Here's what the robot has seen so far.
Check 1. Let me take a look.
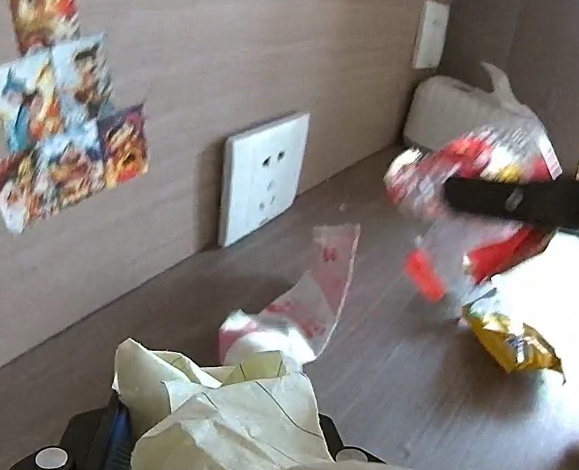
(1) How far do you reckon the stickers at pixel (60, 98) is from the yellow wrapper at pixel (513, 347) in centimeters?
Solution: Between the stickers at pixel (60, 98) and the yellow wrapper at pixel (513, 347), the distance is 28.4 cm.
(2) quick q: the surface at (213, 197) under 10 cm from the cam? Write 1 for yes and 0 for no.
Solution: 0
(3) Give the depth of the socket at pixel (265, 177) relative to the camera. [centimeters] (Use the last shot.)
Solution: The depth of the socket at pixel (265, 177) is 29.8 cm.
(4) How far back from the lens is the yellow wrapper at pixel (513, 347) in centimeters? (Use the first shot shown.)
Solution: The yellow wrapper at pixel (513, 347) lies at roughly 23.3 cm from the camera.
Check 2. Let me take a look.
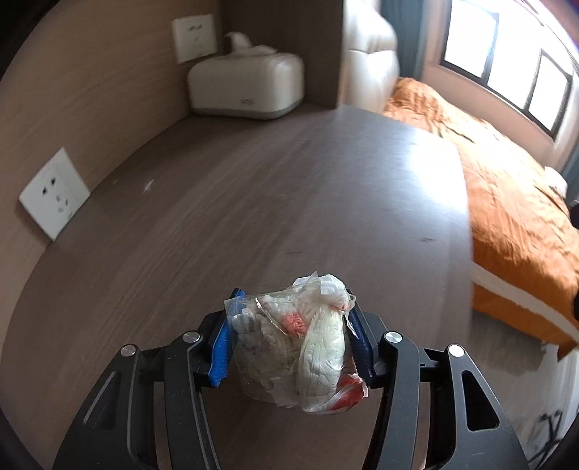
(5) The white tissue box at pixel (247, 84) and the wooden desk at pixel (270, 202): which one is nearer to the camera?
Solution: Between the wooden desk at pixel (270, 202) and the white tissue box at pixel (247, 84), the nearer to the camera turns out to be the wooden desk.
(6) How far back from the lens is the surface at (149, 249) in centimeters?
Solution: The range from the camera to the surface at (149, 249) is 15.9 cm.
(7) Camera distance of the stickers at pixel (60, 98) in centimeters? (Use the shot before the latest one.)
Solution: The distance between the lens and the stickers at pixel (60, 98) is 15.5 cm.
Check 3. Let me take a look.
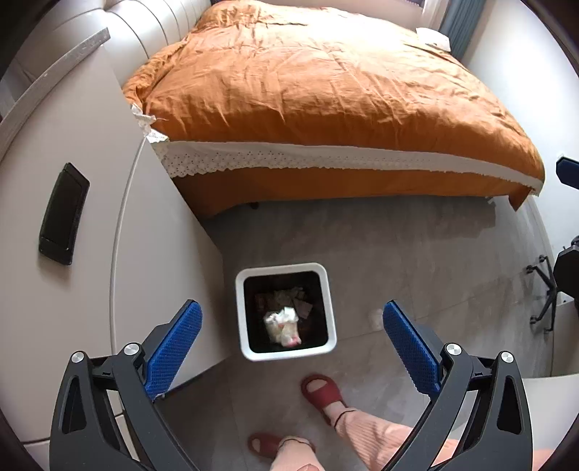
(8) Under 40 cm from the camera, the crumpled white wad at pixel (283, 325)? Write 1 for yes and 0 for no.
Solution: 0
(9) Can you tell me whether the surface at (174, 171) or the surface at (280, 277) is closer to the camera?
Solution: Comparing the surface at (174, 171) and the surface at (280, 277), the smaller distance from the camera belongs to the surface at (174, 171).
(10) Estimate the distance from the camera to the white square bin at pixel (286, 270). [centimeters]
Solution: Along the camera's viewing axis, the white square bin at pixel (286, 270) is 50.1 cm out.
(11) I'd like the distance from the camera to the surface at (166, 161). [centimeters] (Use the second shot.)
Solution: The distance between the lens and the surface at (166, 161) is 23.3 cm.
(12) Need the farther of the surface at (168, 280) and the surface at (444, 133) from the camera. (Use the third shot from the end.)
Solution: Of the surface at (168, 280) and the surface at (444, 133), the one with the larger depth is the surface at (444, 133).
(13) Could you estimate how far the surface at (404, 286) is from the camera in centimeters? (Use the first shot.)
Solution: The distance from the camera to the surface at (404, 286) is 30.4 cm.
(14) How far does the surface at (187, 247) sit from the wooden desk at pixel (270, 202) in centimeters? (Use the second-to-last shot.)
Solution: As the crow flies, the wooden desk at pixel (270, 202) to the surface at (187, 247) is 7.8 cm.
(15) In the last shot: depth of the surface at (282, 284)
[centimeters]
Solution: Measured from the camera, the surface at (282, 284) is 62.1 cm away.
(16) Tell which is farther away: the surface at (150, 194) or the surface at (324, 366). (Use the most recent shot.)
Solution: Looking at the surface at (150, 194) and the surface at (324, 366), the one further back is the surface at (324, 366).
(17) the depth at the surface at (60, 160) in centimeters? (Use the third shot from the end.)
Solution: From the lens, the surface at (60, 160) is about 17.0 cm away.
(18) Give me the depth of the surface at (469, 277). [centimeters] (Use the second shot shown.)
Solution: The estimated depth of the surface at (469, 277) from the camera is 14.0 cm.
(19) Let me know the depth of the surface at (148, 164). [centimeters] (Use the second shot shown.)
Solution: From the lens, the surface at (148, 164) is about 23.3 cm away.
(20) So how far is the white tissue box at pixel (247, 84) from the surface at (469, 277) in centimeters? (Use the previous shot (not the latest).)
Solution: Measured in 3D, the distance from the white tissue box at pixel (247, 84) to the surface at (469, 277) is 33.1 cm.
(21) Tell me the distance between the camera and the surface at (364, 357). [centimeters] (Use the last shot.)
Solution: The picture puts the surface at (364, 357) at a depth of 69.0 cm.
